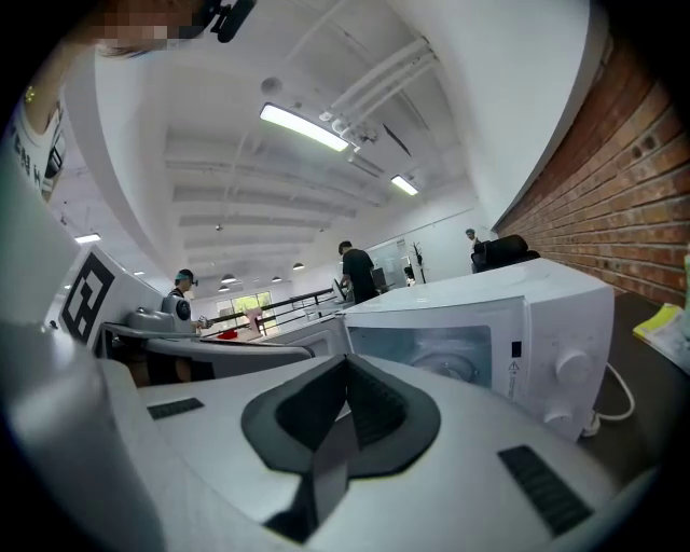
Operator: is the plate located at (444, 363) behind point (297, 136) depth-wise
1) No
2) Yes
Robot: 1) No
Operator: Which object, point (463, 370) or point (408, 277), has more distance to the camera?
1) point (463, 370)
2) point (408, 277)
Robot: 2) point (408, 277)
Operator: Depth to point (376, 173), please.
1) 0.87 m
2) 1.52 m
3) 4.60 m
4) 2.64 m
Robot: 4) 2.64 m
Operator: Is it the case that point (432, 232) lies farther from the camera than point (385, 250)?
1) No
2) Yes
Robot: 1) No
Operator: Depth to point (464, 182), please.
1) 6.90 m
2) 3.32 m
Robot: 2) 3.32 m
